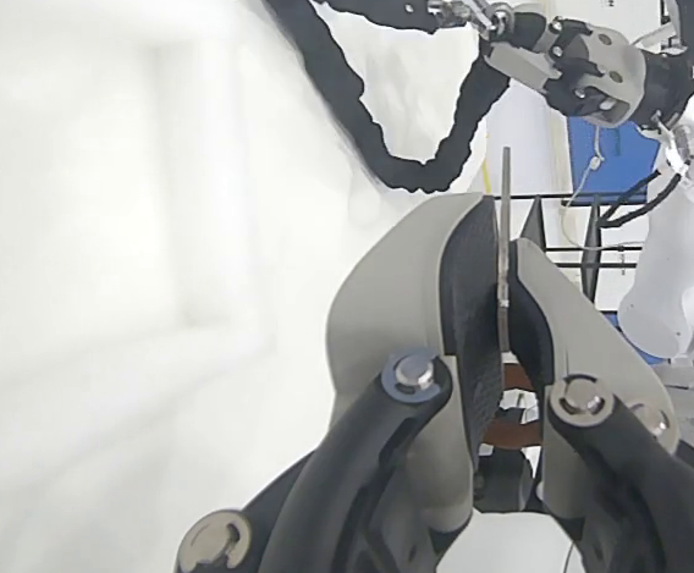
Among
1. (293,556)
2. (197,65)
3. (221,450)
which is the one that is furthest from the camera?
(221,450)

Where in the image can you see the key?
(504, 181)

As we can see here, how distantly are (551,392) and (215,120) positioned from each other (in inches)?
8.58

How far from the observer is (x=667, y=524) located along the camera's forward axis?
0.211ft

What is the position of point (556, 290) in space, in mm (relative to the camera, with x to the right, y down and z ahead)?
(40, 1, 110)

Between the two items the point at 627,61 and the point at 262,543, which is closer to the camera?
the point at 262,543

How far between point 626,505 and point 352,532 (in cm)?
3.5

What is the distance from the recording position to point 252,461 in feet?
1.219

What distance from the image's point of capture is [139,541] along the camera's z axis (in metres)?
0.297

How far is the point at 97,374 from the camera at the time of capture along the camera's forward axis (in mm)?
250

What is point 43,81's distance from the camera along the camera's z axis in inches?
9.12

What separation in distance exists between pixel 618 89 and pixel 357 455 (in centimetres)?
39.1

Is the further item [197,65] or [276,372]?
[276,372]

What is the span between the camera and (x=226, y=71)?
26.5cm

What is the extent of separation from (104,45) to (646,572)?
0.855 feet

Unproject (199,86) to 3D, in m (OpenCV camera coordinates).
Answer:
(-0.062, -0.086, 0.263)

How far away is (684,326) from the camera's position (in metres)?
0.547

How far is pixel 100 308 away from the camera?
25.5cm
